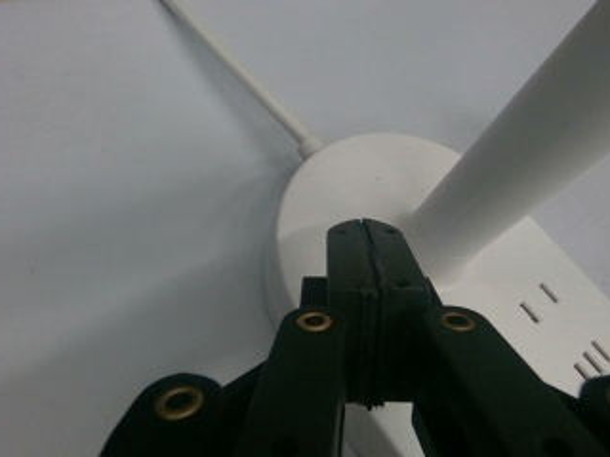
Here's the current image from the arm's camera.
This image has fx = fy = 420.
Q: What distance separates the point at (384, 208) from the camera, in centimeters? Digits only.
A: 13.9
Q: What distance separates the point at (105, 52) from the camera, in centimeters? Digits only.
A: 18.4
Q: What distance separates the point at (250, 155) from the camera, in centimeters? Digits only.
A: 17.5
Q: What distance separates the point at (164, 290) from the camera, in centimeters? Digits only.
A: 14.1
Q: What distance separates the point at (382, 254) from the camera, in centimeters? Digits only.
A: 8.7
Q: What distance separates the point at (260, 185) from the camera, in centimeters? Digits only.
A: 16.9
